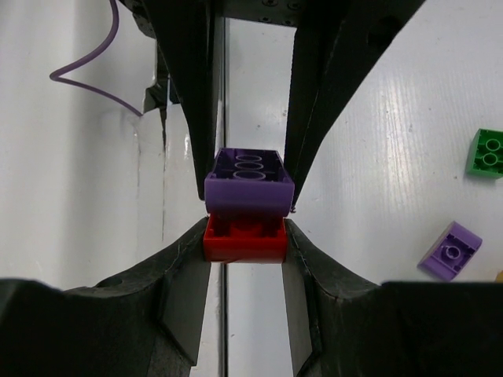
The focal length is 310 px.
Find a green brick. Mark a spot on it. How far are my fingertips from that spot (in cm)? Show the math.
Where the fingertips would meet: at (246, 225), depth ≈ 14.9 cm
Green brick: at (489, 153), depth ≈ 32.5 cm
Ahead = object depth − fingertip depth = 32.5 − 14.9 = 17.6 cm
Right of the fingertips ≈ 25.2 cm
Down from the fingertips ≈ -5.4 cm
Total distance = √(ahead² + right² + down²) = √(17.6² + 25.2² + (-5.4)²) = 31.2 cm
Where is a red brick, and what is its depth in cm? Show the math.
Location: (244, 239)
Edges: (244, 262), (246, 219)
Apparent span = √((246 − 244)² + (262 − 219)²) = 43 px
Real span ≈ 1.7 cm
Depth = focal length × real span ÷ apparent span = 310 × 1.7 ÷ 43 = 12.3 cm
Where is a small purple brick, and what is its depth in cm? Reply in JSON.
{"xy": [452, 250], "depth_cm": 32.4}
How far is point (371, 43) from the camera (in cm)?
8.3
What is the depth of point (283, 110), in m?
0.428
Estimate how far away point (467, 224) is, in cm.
33.8
